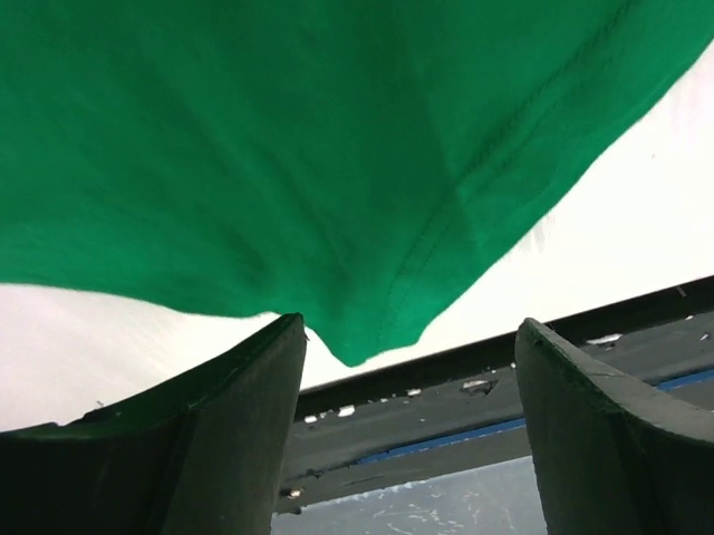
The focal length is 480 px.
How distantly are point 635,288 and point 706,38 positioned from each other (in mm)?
102

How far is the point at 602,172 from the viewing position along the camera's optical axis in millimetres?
134

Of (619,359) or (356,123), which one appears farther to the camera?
(619,359)

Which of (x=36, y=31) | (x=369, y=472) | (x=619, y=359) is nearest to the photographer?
(x=36, y=31)

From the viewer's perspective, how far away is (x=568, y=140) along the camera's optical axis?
12.3cm

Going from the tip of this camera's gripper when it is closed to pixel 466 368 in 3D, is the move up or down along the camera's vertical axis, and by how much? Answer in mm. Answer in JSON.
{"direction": "down", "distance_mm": 27}

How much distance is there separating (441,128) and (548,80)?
0.028 metres

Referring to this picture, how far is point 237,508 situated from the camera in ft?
0.319

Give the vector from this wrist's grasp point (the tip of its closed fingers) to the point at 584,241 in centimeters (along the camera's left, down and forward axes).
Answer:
(-6.2, -2.8, 0.8)

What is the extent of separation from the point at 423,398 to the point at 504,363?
44 mm

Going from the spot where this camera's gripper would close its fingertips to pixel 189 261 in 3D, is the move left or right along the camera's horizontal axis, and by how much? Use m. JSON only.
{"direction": "left", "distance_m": 0.065}

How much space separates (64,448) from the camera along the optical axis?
0.166ft

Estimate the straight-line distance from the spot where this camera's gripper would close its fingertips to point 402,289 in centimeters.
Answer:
2.3

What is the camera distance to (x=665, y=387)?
0.241 metres

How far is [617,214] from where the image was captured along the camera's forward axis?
0.148 meters

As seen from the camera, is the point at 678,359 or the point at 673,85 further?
the point at 678,359

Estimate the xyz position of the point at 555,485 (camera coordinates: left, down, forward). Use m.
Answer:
(-0.044, 0.049, 0.103)

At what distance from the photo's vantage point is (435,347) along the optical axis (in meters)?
0.202

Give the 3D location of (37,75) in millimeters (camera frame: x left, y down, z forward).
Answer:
(66, -40, 106)

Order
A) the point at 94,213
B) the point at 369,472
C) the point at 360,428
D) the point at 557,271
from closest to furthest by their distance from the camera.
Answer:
1. the point at 94,213
2. the point at 557,271
3. the point at 360,428
4. the point at 369,472

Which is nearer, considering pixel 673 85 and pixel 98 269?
pixel 673 85

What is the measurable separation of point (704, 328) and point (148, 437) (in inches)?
8.99

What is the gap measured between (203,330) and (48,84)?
0.316 ft

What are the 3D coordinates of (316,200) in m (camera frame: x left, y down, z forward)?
(0.011, -0.019, 0.135)

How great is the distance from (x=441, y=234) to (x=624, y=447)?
89 millimetres

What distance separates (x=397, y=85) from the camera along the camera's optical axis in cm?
11.0

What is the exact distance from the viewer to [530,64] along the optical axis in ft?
0.350
